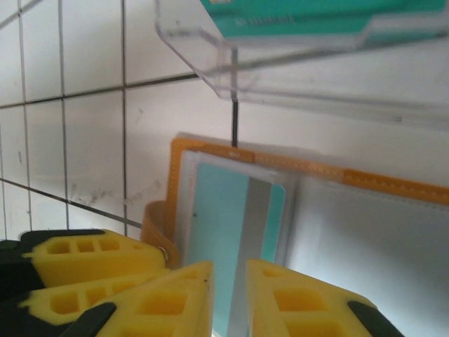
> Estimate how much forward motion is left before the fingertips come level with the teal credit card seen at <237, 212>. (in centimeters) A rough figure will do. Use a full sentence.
The remaining forward travel before the fingers are even with the teal credit card seen at <237, 212> is 4 cm.
